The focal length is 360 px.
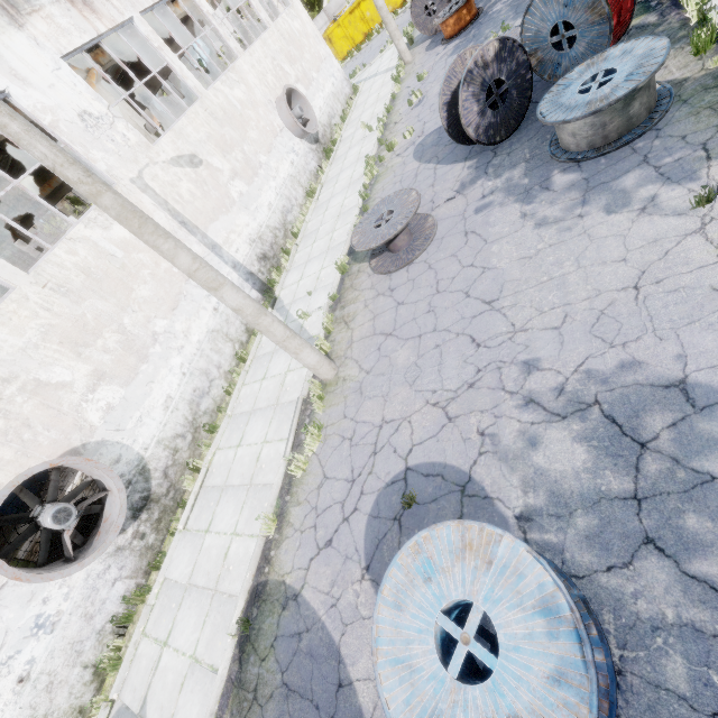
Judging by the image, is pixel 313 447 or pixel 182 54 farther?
pixel 182 54

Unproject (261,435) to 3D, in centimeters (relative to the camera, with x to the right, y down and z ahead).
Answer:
(-235, 186, 871)

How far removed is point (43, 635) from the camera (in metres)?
6.83

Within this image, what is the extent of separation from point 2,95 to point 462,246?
443 inches

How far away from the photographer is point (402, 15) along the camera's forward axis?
28.3 metres

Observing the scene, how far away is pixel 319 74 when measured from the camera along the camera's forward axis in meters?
20.2

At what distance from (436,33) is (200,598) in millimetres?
25789

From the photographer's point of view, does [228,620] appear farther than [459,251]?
No

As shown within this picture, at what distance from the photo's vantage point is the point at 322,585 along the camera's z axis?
18.1 feet

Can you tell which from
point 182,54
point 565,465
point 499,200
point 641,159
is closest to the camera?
point 565,465

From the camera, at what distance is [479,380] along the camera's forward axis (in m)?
5.79

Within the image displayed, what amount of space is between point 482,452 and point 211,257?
34.4ft

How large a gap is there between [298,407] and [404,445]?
3109 mm

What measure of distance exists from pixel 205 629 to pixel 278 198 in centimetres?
1452

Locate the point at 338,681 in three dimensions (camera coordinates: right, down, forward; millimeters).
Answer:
(-268, 4169, 4641)

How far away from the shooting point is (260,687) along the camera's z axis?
525 cm

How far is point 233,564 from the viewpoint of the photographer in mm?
6930

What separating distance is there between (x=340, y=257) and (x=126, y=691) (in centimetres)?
1107

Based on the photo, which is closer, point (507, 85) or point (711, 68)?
point (711, 68)

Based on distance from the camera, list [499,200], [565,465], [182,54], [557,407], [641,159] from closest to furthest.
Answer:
1. [565,465]
2. [557,407]
3. [641,159]
4. [499,200]
5. [182,54]

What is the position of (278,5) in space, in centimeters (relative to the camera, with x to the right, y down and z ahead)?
(-459, -2026, 2055)

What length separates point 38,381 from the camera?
762 centimetres

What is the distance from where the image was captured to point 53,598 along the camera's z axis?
7.05m
